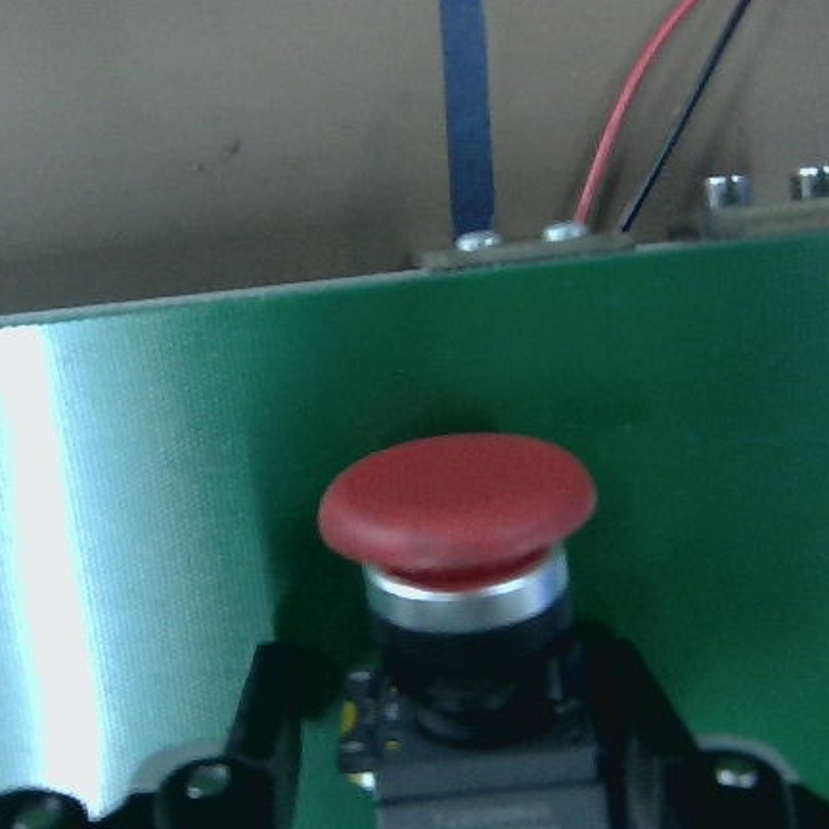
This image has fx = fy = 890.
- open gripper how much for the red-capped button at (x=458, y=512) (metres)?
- 0.039 metres.
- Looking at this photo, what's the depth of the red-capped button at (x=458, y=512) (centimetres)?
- 12.2 centimetres.
